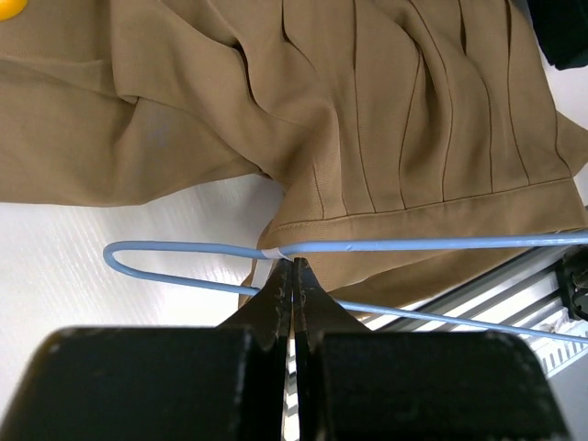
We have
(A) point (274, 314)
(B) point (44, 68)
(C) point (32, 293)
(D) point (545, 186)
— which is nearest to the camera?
(A) point (274, 314)

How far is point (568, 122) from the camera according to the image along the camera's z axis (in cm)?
31.9

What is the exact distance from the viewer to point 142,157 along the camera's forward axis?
0.221m

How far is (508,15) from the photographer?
0.954 feet

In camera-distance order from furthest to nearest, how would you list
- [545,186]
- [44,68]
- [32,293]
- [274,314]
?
[545,186], [32,293], [44,68], [274,314]

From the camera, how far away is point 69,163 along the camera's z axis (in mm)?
216

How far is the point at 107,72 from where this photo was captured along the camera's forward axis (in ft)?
0.683

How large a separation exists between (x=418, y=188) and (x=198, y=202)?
6.63 inches

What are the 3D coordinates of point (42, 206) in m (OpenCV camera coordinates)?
(-0.164, -0.011, 0.229)

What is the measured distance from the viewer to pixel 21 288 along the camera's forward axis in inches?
9.04

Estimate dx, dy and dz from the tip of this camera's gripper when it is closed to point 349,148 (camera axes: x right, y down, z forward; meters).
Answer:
(0.037, -0.068, 0.093)

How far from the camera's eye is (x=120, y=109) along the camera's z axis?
0.218m

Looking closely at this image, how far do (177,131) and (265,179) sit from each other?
7.5 centimetres

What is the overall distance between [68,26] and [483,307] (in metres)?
0.404

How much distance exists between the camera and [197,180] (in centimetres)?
24.1

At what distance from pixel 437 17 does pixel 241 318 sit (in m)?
0.271

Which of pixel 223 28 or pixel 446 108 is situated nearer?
pixel 223 28

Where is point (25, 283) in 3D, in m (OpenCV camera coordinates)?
(-0.176, 0.039, 0.230)

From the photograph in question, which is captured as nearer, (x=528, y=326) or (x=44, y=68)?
(x=44, y=68)

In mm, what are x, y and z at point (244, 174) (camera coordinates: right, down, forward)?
(-36, -34, 249)

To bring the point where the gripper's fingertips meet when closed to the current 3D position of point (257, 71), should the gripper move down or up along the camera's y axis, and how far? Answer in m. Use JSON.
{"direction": "up", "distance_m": 0.109}

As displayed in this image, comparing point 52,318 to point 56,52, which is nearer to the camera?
point 56,52

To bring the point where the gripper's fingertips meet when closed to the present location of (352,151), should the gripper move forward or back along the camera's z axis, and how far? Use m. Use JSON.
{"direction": "forward", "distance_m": 0.094}

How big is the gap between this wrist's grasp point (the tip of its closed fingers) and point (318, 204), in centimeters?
6.0

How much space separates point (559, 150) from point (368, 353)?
35.6 centimetres

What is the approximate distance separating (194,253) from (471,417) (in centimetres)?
25.0

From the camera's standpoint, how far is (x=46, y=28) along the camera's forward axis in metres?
0.196
